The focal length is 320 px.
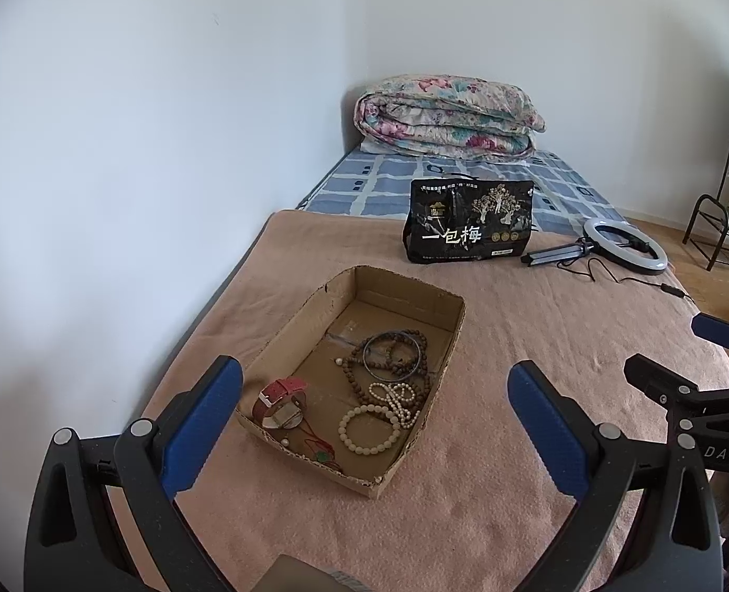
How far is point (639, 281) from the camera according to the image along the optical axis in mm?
501

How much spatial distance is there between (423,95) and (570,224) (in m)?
0.677

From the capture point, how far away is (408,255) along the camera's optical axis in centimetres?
57.2

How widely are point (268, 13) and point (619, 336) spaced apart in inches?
34.63

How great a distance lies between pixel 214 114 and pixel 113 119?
8.09 inches

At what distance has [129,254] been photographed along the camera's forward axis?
0.312 meters

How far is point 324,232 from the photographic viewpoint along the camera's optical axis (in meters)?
0.638

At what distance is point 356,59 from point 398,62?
29.8cm

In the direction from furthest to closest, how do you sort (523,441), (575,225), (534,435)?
1. (575,225)
2. (523,441)
3. (534,435)

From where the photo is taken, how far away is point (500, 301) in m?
0.478

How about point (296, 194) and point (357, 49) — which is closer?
point (296, 194)

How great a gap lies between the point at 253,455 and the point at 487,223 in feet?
1.651

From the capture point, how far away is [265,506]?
253 millimetres

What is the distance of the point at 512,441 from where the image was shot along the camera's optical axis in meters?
0.297

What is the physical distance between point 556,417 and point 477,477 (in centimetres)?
25.3

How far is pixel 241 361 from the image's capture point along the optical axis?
15.17 inches

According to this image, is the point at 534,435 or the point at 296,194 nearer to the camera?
the point at 534,435

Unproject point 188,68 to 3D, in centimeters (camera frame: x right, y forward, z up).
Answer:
(-25.1, 31.8, 31.1)

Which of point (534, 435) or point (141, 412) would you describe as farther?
point (141, 412)

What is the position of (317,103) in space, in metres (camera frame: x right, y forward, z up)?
(-0.141, 0.818, 0.559)

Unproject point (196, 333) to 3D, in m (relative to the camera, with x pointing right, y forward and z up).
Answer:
(-0.243, 0.421, -0.057)

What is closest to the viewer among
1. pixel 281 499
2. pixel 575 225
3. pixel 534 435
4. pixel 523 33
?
pixel 534 435

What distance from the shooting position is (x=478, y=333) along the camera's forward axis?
427 millimetres
